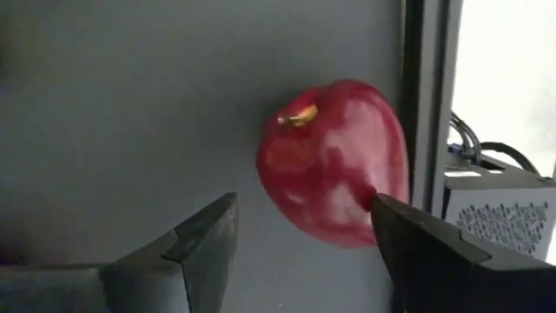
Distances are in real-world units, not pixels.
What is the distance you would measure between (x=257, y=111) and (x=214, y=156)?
1.44 inches

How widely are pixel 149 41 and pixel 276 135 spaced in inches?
3.41

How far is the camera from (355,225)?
113 millimetres

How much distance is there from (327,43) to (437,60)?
56 mm

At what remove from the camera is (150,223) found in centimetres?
17.5

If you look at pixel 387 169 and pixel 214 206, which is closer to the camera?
pixel 214 206

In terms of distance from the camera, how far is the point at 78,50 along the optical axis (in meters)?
0.142

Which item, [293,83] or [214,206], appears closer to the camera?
[214,206]

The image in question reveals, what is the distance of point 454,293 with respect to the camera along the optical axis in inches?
2.41

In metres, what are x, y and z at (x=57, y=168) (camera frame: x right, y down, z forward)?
(-0.128, 0.006, 0.160)

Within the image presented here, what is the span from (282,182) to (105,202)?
0.395 feet

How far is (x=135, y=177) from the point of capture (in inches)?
6.51

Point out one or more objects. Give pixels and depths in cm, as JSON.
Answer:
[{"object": "far-edge apple", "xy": [334, 161], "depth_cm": 10.6}]

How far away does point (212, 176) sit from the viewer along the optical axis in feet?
0.553

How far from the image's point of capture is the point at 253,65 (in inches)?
5.93

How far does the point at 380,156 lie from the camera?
4.42 inches

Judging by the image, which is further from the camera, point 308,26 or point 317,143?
point 308,26

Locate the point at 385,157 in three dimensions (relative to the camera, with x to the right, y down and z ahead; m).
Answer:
(0.043, 0.000, 0.114)
